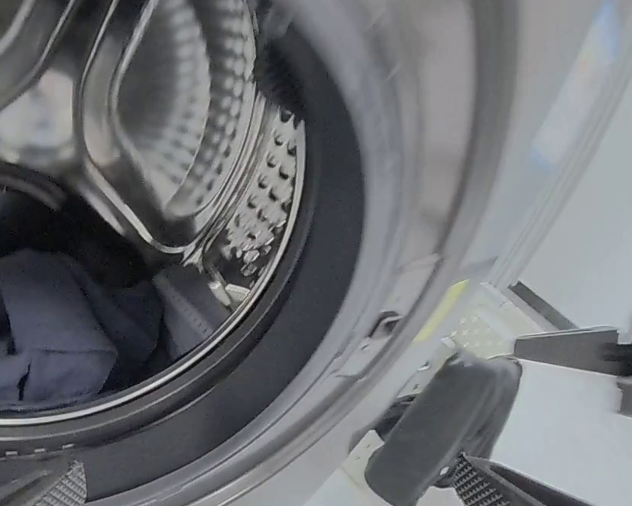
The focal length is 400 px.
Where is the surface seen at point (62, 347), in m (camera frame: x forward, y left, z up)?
(0.272, 0.201, -0.075)

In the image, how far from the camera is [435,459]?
54.6 cm

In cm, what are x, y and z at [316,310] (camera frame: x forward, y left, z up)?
(22.7, 0.0, -3.3)

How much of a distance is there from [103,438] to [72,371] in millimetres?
67

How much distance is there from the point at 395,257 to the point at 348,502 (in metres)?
0.612

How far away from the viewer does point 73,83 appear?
0.969ft

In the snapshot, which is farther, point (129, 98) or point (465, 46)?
point (129, 98)

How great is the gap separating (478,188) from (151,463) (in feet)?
0.875

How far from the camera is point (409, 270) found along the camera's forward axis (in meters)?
0.239

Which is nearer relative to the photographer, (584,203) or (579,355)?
(579,355)

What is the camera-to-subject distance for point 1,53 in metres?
0.245

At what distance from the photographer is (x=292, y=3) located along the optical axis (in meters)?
0.101

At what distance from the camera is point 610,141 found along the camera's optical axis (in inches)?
73.82

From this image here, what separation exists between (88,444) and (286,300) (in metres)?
0.177

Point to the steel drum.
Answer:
(41, 331)

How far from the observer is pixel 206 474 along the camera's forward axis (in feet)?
0.852

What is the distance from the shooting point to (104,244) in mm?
415

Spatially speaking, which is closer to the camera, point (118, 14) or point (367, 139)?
point (367, 139)
